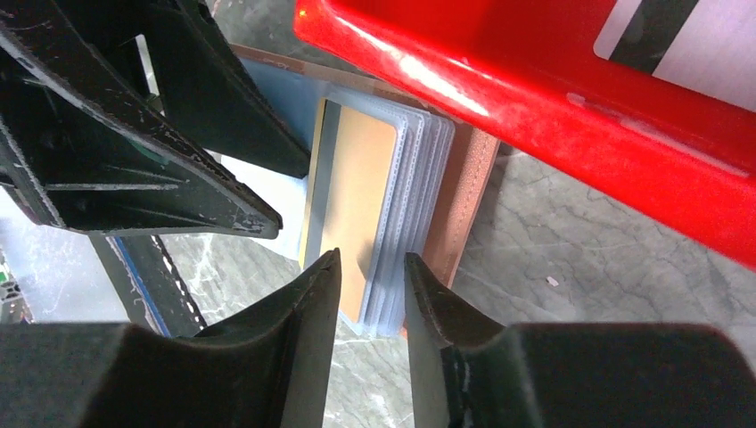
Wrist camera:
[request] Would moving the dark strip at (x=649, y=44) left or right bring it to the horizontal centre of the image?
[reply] Left
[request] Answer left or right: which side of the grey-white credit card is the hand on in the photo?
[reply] Left
